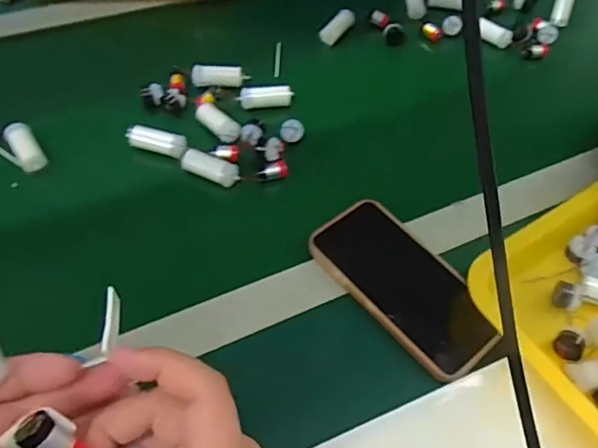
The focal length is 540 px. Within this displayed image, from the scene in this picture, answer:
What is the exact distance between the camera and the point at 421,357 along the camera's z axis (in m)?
0.388

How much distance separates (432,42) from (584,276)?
375 mm

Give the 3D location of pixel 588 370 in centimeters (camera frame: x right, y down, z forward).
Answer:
(20.5, 10.4, 37.0)

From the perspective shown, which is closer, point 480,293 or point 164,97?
point 480,293

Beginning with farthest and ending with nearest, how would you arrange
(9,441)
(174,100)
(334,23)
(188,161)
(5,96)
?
(5,96), (334,23), (174,100), (188,161), (9,441)

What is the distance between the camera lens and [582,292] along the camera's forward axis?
40.1 cm

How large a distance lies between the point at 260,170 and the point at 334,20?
0.809 feet

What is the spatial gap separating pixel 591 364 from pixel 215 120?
38.5 centimetres

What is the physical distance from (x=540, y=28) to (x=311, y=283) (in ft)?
1.558

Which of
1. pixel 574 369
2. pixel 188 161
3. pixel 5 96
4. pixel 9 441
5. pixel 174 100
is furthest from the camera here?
pixel 5 96

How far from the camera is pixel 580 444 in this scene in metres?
0.353

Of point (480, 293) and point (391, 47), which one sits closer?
point (480, 293)

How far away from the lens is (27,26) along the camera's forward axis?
820mm

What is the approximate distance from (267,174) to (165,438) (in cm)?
29.0

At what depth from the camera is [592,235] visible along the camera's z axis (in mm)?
446

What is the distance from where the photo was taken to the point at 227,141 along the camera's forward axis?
53.1cm

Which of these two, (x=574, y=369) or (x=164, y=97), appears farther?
(x=164, y=97)

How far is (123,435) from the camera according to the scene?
0.256 meters

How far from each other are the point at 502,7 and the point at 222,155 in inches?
17.70

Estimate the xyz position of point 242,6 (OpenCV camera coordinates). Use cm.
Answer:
(-8.8, -33.9, 84.7)

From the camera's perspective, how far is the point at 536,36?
652 mm

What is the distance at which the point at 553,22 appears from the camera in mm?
678

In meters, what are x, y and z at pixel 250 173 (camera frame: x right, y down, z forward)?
(-0.045, -0.048, 0.515)
